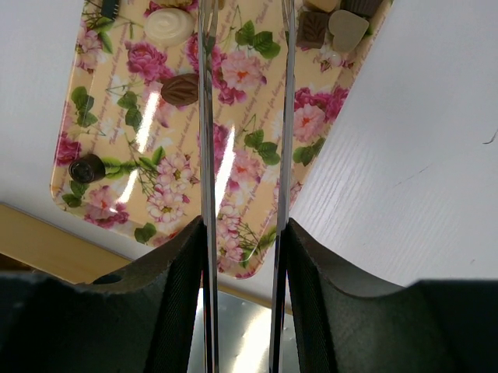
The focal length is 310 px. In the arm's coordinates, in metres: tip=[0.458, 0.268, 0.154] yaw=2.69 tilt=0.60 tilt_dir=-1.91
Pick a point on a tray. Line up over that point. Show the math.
Tray: at (118, 120)
Where the gripper would land: (257, 167)
Error right in the picture ~ -0.123 m
Error up in the picture ~ 0.040 m
Picture right, in the arm's axes = (cos(yaw), sin(yaw)) = (cos(2.69), sin(2.69)) = (-0.900, 0.436)
Picture up, in the arm's axes = (-sin(yaw), cos(yaw)) = (-0.436, -0.900)
Move = error right * picture right + error up * picture up = -0.123 * (-0.900, 0.436) + 0.040 * (-0.436, -0.900) = (0.093, -0.090) m
Goal = tip + move = (0.458, 0.268) + (0.093, -0.090) = (0.551, 0.178) m
Distance to move = sqrt(0.093**2 + (-0.090)**2) = 0.129 m
Already lined up (within 0.02 m)? 0.129 >= 0.02, so no
